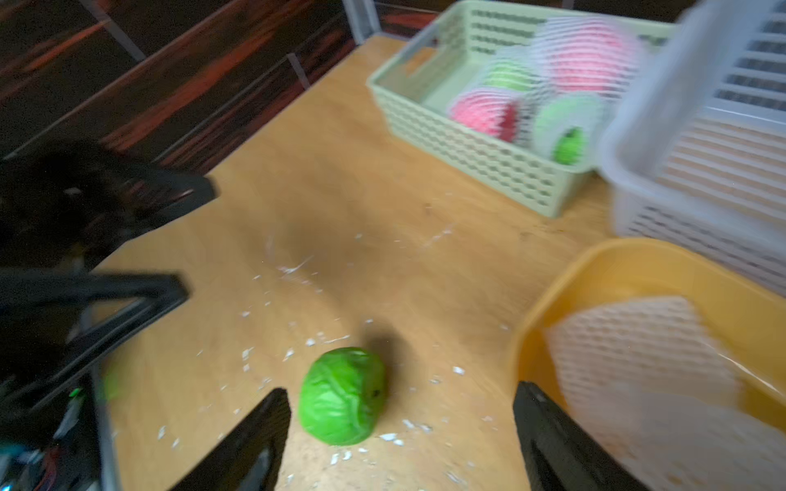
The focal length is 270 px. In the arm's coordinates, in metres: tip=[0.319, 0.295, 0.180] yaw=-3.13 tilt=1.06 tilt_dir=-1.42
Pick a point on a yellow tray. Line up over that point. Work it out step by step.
Yellow tray: at (626, 268)
Spot straight below the gripper: (448, 421)
Gap right in the picture: about 0.154 m
Gap up in the picture: about 0.095 m
Picture right, in the arm's axes = (cos(yaw), sin(yaw)) = (cos(-3.13), sin(-3.13)) = (-1.000, -0.012)
Picture up, in the arm's axes = (-sin(yaw), cos(yaw)) = (0.012, -1.000)
Move = gap right * picture right + gap up * picture up = 0.154 * (-1.000, -0.012) + 0.095 * (0.012, -1.000) = (-0.153, -0.097) m
Goal = tip + move = (0.319, 0.295) + (-0.153, -0.097) = (0.166, 0.198) m
Distance to move = sqrt((-0.153)^2 + (-0.097)^2) = 0.181 m
Already lined up (within 0.02 m)? 0.181 >= 0.02, so no
